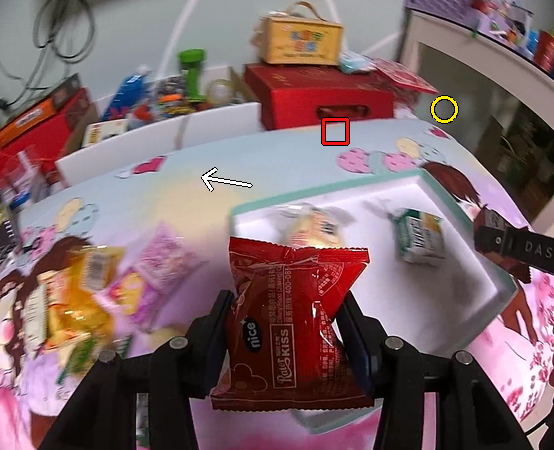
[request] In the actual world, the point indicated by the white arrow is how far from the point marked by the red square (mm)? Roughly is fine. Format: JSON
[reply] {"answer_mm": 258}
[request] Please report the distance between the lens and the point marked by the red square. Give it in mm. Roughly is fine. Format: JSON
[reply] {"answer_mm": 432}
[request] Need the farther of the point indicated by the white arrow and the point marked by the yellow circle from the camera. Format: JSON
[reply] {"answer": "point marked by the yellow circle"}
